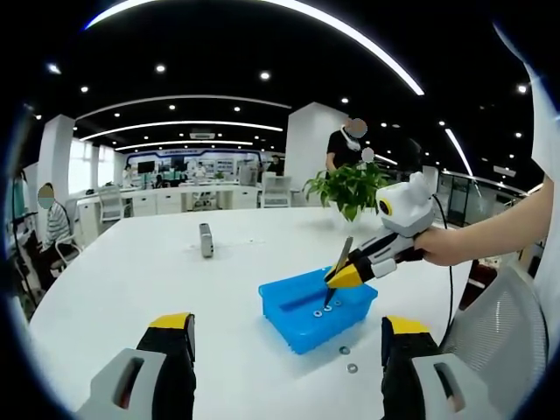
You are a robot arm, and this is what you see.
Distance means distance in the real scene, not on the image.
Any idea how far the point at (266, 71) is from the point at (349, 213)? No need to be exact.
Somewhere around 283 cm.

What's the camera's distance to the point at (266, 71)? No need to be exact.
I'd say 212 cm.

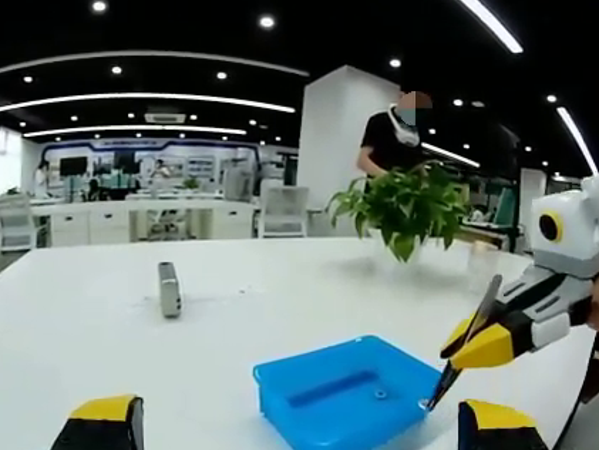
Any idea how far the point at (251, 402) is from the point at (96, 429)? No need to be exact.
Somewhere around 25 cm.

What's the camera's distance to the point at (281, 204)? No need to be exact.
I'd say 303 cm.

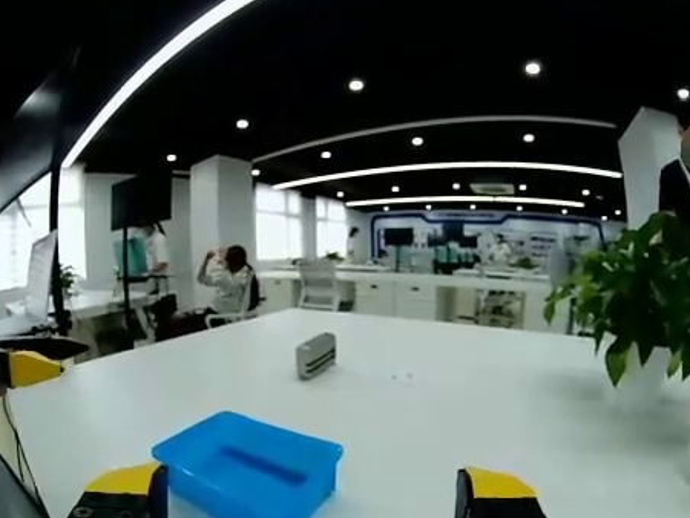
Any idea how far the point at (529, 345) is from the point at (126, 483)? No need to be exact.
Somewhere around 94 cm.

What's the camera's distance to the point at (425, 347)? No need to be exact.
I'd say 80 cm.

